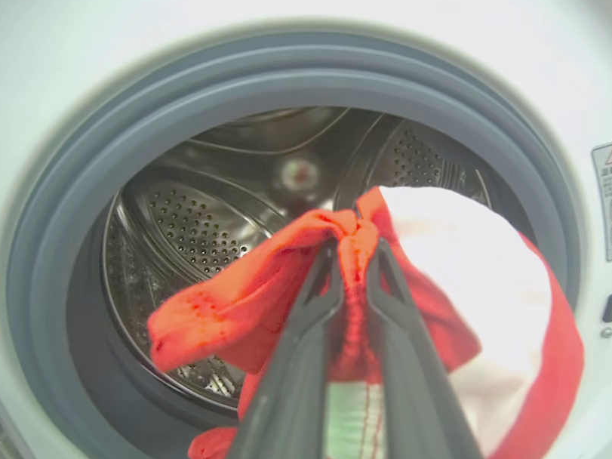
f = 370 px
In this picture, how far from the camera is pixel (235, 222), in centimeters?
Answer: It's roughly 63.1 centimeters from the lens.
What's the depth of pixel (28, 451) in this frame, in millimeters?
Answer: Close to 254 millimeters.
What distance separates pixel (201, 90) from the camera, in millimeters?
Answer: Maybe 171 millimeters.
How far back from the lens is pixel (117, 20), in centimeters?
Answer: Estimated at 16.0 centimeters.
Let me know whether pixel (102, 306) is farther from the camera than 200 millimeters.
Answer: yes
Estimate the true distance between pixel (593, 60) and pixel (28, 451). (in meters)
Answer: Looks like 0.400 meters.
